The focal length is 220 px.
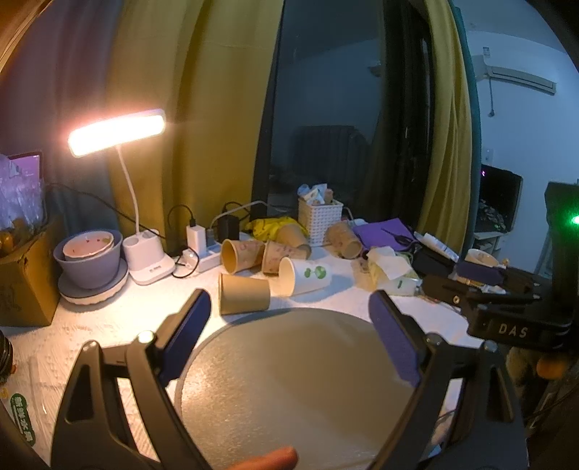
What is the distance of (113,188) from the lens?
34.7cm

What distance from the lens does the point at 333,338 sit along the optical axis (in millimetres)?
302

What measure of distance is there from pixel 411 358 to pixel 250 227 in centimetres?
54.7

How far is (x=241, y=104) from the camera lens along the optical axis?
1.401 feet

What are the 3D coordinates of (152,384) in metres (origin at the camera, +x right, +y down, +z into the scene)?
(-0.043, 0.048, 0.048)

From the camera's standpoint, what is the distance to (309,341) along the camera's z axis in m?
0.295

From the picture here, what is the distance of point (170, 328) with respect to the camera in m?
0.079

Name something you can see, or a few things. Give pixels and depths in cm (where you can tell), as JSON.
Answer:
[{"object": "plain brown cup", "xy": [244, 294], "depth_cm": 32.3}, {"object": "lit desk lamp", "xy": [145, 253], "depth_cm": 40.1}, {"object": "power strip", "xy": [203, 253], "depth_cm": 46.6}, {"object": "purple bowl", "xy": [92, 273]}, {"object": "round grey mat", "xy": [290, 380], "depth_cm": 23.0}]

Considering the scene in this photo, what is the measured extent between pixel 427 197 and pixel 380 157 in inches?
13.62

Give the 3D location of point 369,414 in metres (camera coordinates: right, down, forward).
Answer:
(0.093, 0.207, 0.179)

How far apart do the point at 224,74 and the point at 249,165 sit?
0.235 m

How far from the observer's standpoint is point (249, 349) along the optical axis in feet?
0.899

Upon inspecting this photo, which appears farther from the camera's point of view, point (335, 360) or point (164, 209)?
point (164, 209)

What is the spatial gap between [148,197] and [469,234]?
1348 millimetres

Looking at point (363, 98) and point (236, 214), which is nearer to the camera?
point (236, 214)

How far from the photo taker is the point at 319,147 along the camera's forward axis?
75.1 centimetres

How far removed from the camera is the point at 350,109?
813 millimetres

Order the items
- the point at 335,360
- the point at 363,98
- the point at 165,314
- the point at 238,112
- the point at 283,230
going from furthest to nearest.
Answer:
the point at 363,98 > the point at 283,230 > the point at 238,112 > the point at 165,314 > the point at 335,360
